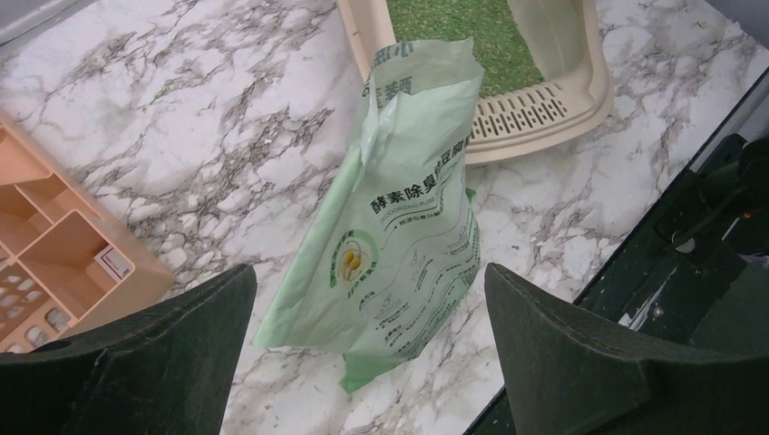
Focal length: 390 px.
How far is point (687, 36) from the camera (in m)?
0.582
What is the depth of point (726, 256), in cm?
49.4
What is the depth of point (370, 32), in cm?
40.3
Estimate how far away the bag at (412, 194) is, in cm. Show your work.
Real size: about 24.7 cm
Edges: (343, 356), (472, 56)
Size in pixels = sqrt((472 - 343)^2 + (356 - 56)^2) = 327 px
Distance from the camera = focal length * real size / size in pixels = 390 * 24.7 / 327 = 29.5 cm
